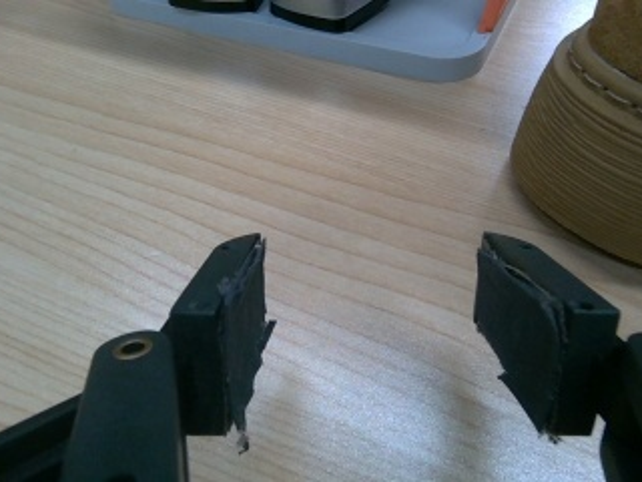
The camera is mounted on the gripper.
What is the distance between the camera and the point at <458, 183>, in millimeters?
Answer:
approx. 163 mm
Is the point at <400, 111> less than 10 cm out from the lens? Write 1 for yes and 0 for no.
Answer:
0
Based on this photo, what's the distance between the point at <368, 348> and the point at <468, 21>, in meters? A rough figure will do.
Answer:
approx. 0.18 m
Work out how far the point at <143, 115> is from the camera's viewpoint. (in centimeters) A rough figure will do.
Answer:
approx. 20 cm
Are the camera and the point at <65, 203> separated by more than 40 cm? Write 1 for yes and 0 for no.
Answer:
0
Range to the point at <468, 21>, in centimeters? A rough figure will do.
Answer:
approx. 22 cm
